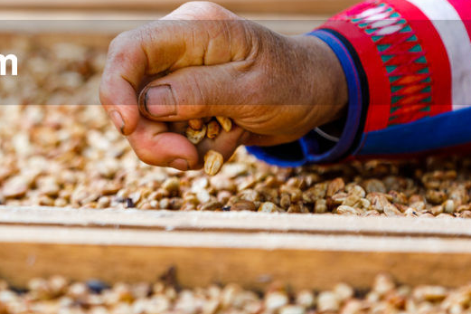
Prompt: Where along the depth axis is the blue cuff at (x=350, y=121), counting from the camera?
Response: Approx. 1076 millimeters.

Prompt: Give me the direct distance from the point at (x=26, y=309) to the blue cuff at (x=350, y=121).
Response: Approx. 257 millimeters.

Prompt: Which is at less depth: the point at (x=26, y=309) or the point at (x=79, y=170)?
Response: The point at (x=26, y=309).

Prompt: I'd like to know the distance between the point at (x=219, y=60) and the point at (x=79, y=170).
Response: Approx. 162 millimeters.

